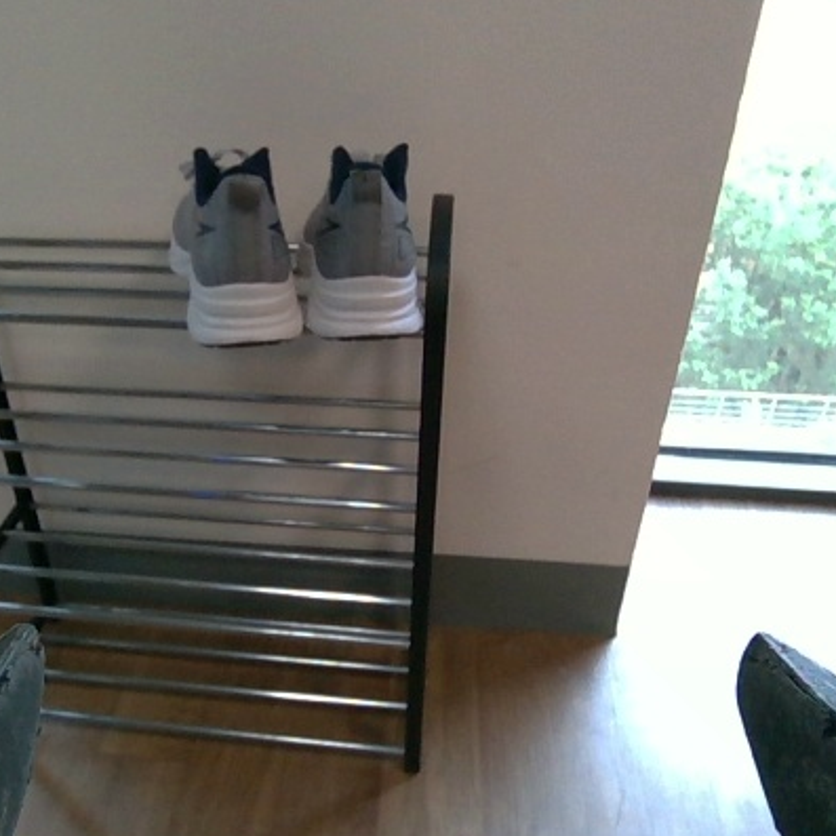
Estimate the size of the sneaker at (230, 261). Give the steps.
Real size ~ 12.9 cm
Opposite edges: (209, 155), (247, 344)
Apparent size = sqrt((247 - 209)**2 + (344 - 155)**2) = 193 px
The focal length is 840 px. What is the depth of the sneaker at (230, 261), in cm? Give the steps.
Depth = focal length * real size / apparent size = 840 * 12.9 / 193 = 56.1 cm
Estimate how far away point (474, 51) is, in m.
0.609
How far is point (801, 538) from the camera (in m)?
1.191
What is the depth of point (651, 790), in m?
0.851
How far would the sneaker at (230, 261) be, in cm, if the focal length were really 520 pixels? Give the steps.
Depth = focal length * real size / apparent size = 520 * 12.9 / 193 = 34.8 cm
